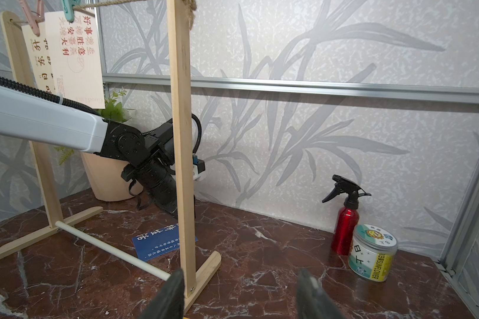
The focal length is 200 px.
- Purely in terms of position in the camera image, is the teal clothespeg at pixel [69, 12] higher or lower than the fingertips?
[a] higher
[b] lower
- [a] higher
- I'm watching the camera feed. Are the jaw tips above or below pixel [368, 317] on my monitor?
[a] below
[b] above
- [b] above
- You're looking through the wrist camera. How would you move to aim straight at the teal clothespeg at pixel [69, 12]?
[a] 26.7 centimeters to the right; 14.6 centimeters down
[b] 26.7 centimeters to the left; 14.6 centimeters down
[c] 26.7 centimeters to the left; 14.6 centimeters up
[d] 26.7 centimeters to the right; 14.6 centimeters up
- [c] 26.7 centimeters to the left; 14.6 centimeters up
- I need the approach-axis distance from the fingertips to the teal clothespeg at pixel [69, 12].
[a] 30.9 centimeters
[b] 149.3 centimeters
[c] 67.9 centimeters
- [a] 30.9 centimeters
